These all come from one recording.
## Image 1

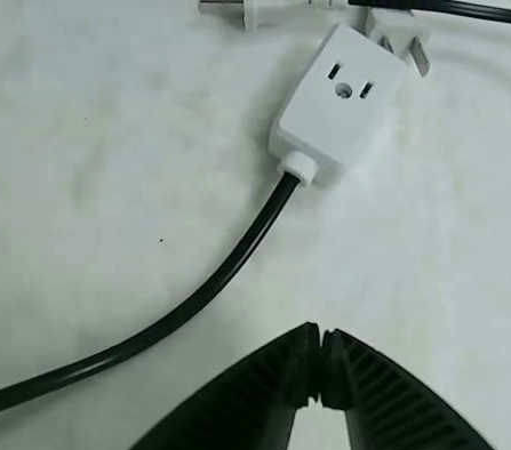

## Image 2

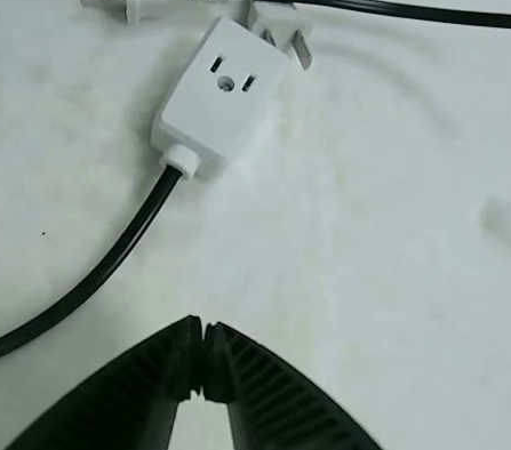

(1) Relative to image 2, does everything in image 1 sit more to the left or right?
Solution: right
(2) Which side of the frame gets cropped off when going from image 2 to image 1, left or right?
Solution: right
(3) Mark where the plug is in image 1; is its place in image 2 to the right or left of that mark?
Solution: left
